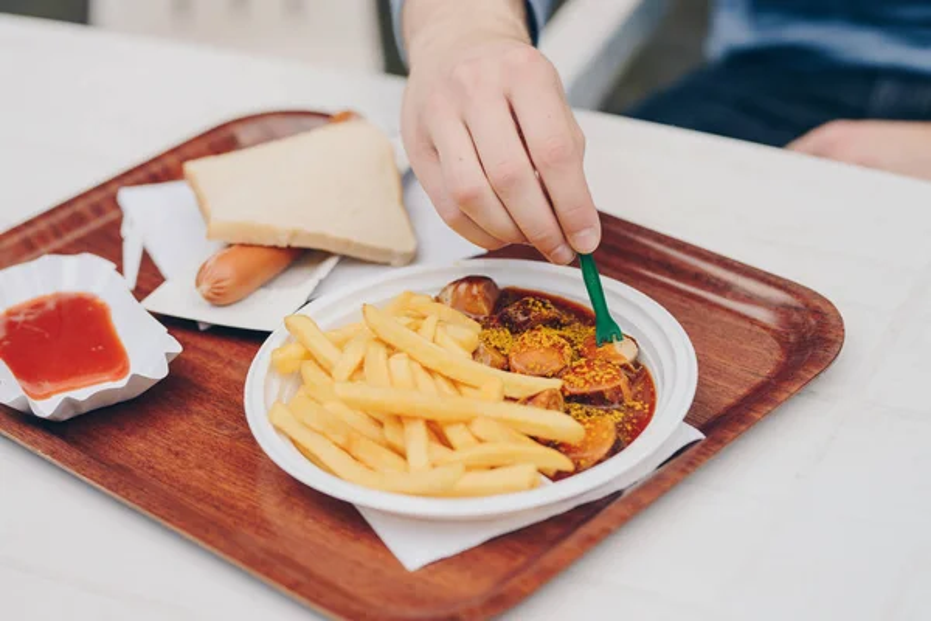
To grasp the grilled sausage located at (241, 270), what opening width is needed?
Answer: 0.029 meters.
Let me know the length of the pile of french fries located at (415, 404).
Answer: 0.145 meters.
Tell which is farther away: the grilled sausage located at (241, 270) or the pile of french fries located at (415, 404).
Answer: The grilled sausage.
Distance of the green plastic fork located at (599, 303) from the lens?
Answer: 0.777 meters.
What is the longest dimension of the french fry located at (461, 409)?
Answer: 0.113 meters.
